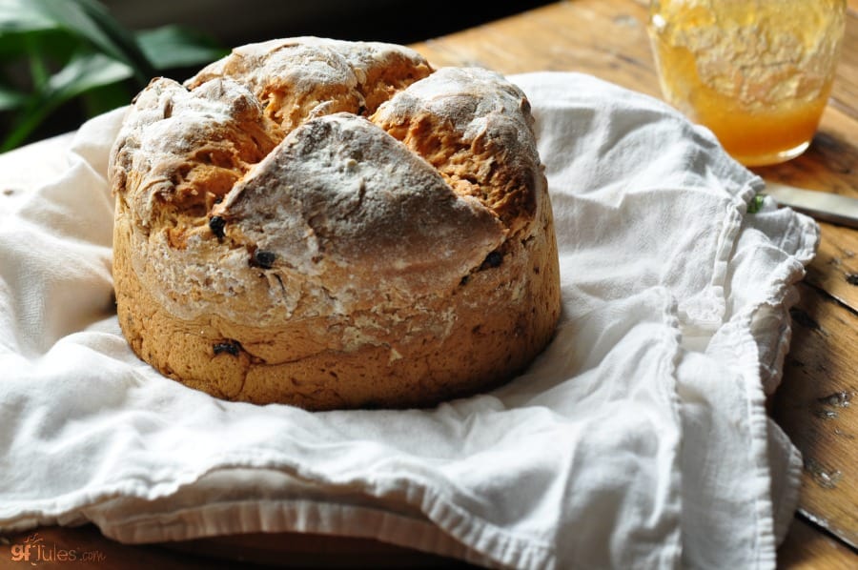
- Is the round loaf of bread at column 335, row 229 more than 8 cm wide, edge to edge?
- yes
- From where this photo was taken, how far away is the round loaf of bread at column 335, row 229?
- 65.8 cm
